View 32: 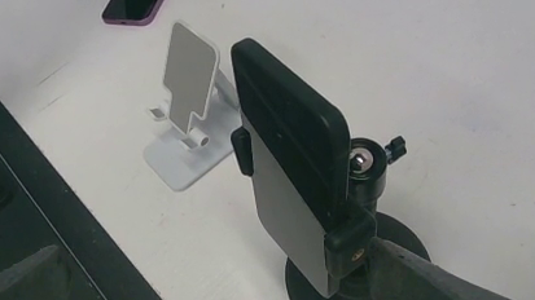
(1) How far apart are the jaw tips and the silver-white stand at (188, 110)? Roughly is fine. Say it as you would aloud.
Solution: three hundred eight millimetres
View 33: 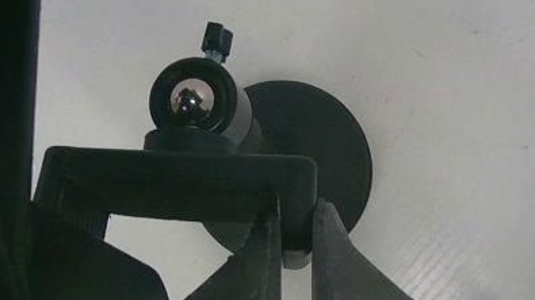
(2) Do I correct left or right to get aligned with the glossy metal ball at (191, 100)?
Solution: left
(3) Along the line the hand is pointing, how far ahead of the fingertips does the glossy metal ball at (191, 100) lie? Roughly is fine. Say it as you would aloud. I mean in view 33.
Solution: thirty-five millimetres
